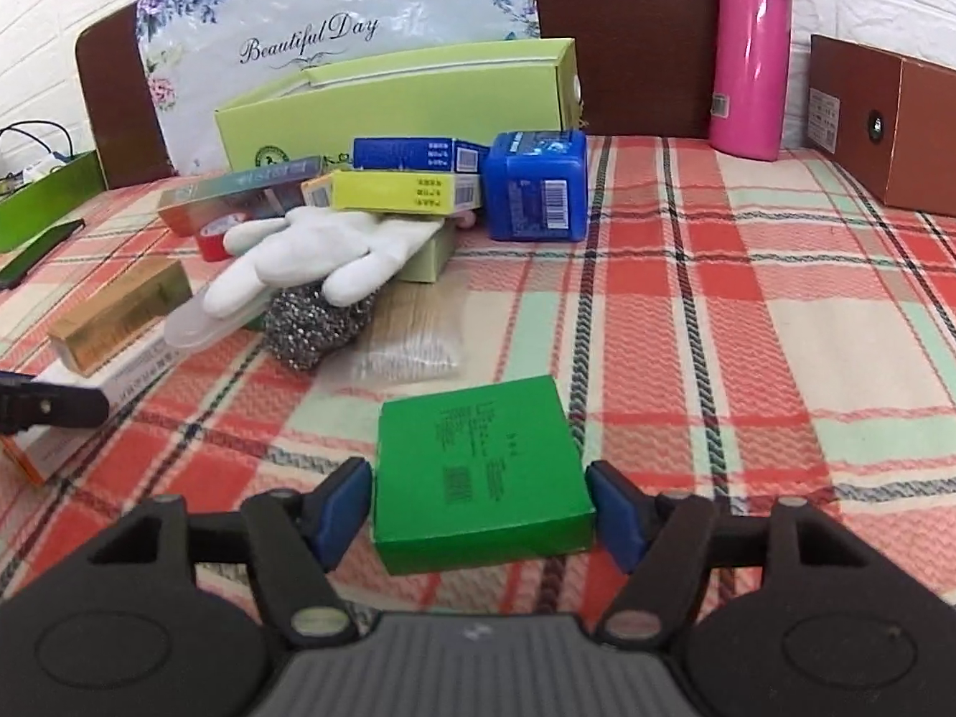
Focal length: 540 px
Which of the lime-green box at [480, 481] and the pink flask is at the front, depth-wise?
the lime-green box
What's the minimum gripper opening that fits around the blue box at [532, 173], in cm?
5.8 centimetres
